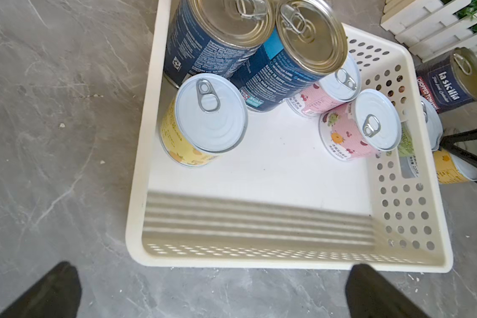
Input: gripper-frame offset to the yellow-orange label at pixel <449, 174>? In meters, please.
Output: Right: 0.332m, down: 0.152m, forward: 0.251m
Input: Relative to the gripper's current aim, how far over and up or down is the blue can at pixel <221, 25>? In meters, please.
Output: Right: 0.012m, up: 0.046m
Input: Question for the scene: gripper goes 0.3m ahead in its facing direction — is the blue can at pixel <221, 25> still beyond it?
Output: No
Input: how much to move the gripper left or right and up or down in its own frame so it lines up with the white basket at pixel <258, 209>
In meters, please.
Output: Right: 0.058m, down: 0.144m
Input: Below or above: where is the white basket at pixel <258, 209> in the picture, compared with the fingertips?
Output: Above
